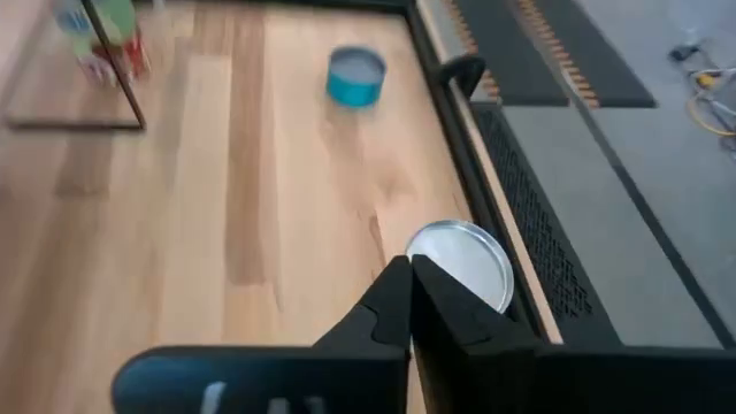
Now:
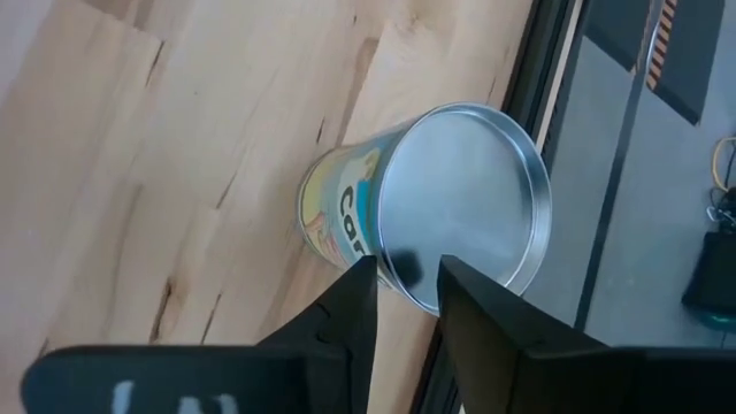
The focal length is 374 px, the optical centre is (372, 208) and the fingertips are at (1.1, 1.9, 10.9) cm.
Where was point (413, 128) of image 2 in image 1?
[411, 243]
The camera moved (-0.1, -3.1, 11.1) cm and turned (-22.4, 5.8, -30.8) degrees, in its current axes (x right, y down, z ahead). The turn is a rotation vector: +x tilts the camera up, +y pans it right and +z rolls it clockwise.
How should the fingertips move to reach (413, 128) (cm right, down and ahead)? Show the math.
Same point in image 1: (411, 243)
Lens distortion: small
Without the rotation = (411, 243) rotated by (22.4, -5.8, 30.8) degrees = (391, 106)
Parallax in x = 391 - 413 = -22 px
Pixels from centre = 391 - 372 = 19 px
Depth = (focal length × move right - pixels from centre × move ahead) / parallax = (374 × (-0.1) - 19 × 11.1) / (-22) = (-37.4 - 210.9) / (-22) = -248.3 / (-22) = 11.3 cm
Right of the camera = (x - centre x) × depth / focal length = (413 - 372) × 11.3 / 374 = 1.2 cm
Down from the camera = (y - centre y) × depth / focal length = (128 - 208) × 11.3 / 374 = -2.4 cm
From the fingertips = (right, down, depth) - fingertips = (1.2, -2.4, 11.3) - (1.1, 1.9, 10.9) = (0.1, -4.3, 0.4) cm
Between the fingers? no
